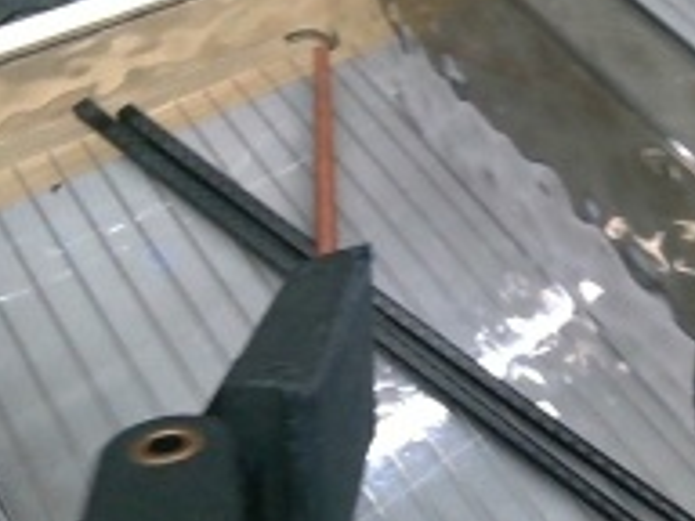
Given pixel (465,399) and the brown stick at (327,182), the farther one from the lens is the brown stick at (327,182).
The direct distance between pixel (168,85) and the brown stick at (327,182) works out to 6.3cm.
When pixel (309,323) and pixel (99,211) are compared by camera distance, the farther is pixel (99,211).
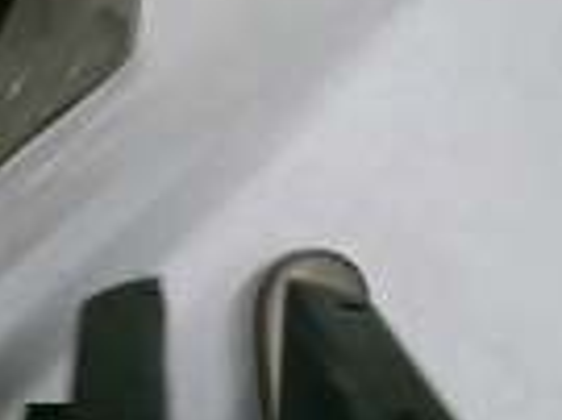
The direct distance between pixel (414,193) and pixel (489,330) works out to 2.7cm.
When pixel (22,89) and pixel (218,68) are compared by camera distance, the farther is pixel (218,68).
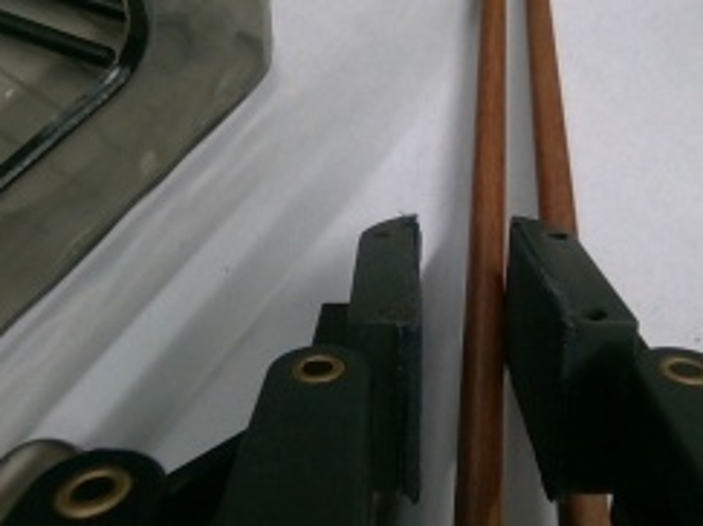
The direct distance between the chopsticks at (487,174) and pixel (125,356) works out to 7.4cm.
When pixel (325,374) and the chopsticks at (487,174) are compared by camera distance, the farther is the chopsticks at (487,174).
